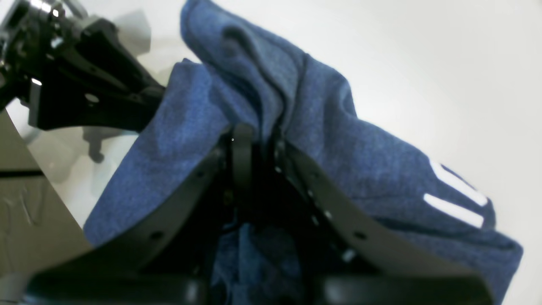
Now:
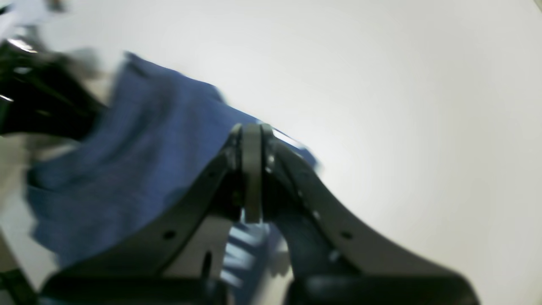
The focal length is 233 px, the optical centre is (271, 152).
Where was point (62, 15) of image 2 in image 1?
out of view
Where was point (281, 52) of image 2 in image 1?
out of view
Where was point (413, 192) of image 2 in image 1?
out of view
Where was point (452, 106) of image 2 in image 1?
out of view
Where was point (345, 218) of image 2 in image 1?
on the gripper
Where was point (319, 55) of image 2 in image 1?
out of view
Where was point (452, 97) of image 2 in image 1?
out of view
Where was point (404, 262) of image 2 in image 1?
on the gripper
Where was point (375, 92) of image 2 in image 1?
out of view
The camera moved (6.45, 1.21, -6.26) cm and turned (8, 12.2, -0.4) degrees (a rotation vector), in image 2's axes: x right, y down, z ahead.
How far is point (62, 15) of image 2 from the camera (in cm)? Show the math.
In image 1: out of view, so can't triangulate
Depth: about 23.8 cm
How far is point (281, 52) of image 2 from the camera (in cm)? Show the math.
In image 1: out of view, so can't triangulate
Depth: about 24.6 cm
